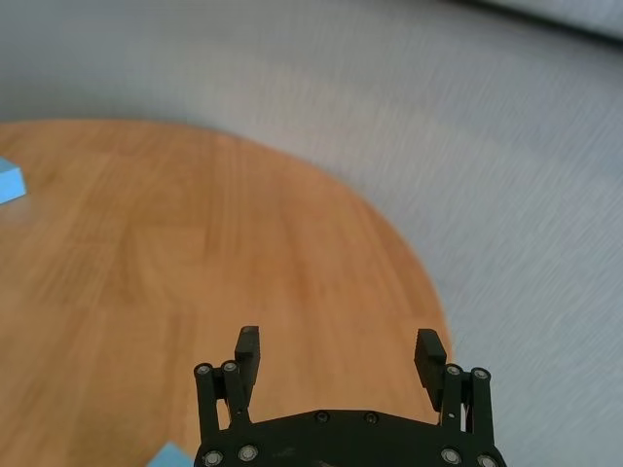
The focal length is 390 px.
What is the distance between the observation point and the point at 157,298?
1.033 ft

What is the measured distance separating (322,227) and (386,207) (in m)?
0.16

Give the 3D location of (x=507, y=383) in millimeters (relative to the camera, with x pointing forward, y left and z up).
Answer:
(668, -344, -260)

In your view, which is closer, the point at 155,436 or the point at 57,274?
the point at 155,436

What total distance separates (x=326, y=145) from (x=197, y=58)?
0.22 metres

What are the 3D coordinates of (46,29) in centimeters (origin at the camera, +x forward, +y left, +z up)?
(60.4, 42.1, 32.8)

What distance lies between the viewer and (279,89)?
530mm

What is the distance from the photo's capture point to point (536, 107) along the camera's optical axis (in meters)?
0.44

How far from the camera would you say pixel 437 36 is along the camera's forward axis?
434 millimetres

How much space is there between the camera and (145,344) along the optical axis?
0.916 feet

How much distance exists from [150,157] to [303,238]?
0.759ft

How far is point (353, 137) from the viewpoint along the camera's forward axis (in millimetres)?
531

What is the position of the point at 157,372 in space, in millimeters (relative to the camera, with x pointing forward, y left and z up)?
(264, 107, -94)

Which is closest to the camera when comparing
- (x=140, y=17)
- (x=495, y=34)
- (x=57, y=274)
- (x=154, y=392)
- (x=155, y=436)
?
(x=155, y=436)

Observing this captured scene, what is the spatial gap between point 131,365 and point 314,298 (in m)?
0.16

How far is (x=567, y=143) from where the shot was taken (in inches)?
17.59

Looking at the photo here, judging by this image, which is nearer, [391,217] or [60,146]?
[60,146]

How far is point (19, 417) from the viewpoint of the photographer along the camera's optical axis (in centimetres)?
22.5

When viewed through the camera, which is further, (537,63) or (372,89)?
(372,89)

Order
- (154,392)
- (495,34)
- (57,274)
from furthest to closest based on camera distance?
(495,34) > (57,274) > (154,392)

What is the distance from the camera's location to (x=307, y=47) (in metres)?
0.49

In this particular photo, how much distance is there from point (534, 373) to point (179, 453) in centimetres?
63.2

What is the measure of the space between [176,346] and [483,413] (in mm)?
225
